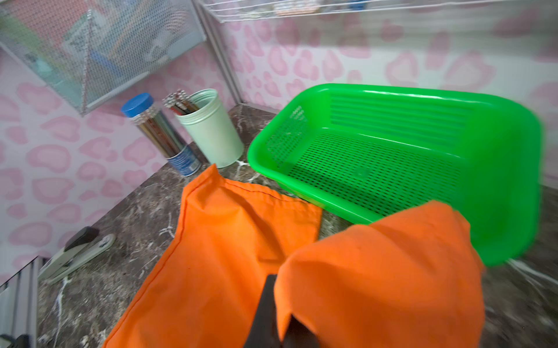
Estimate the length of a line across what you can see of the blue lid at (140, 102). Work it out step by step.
Real size ≈ 6.5 cm
Endpoints: (123, 112), (151, 97)
Size in pixels = sqrt((151 - 123)^2 + (112 - 97)^2) = 32 px
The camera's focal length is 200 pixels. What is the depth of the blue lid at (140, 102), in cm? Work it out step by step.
Distance = focal length * real size / size in pixels = 200 * 6.5 / 32 = 40.6 cm
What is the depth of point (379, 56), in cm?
36.4
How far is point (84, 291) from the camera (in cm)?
41.3
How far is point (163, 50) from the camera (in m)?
0.480
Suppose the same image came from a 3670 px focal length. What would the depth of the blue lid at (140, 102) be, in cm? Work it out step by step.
Distance = focal length * real size / size in pixels = 3670 * 6.5 / 32 = 745.5 cm
